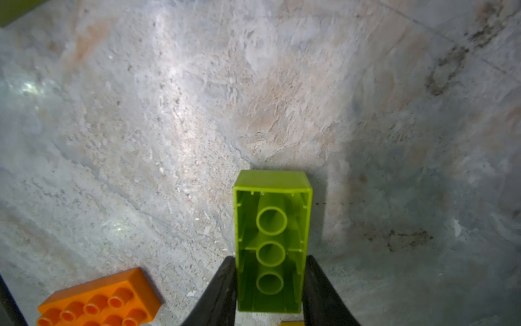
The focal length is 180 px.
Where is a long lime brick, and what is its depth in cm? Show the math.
Position in the image: (272, 225)
Opposite edges: (235, 240), (307, 242)
Size in the image = sqrt((307 - 235)^2 + (242 - 240)^2) = 72 px
True size ≈ 3.3 cm
Distance = focal length * true size / size in the image = 180 * 3.3 / 72 = 8.2 cm
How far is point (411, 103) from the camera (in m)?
0.09
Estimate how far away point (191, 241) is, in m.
0.11
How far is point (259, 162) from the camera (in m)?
0.10
